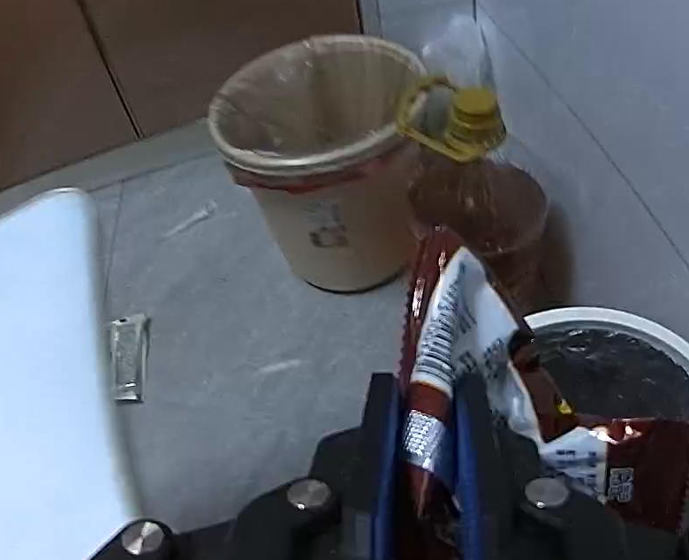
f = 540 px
**Question:** Can you tell how far the surface at (581, 180) is from the camera in m? Number only.
**Answer:** 0.532

**Question:** how far away is the brown foil snack wrapper at (436, 342) from the surface at (509, 254)
(in m) Number only.
**Answer:** 0.439

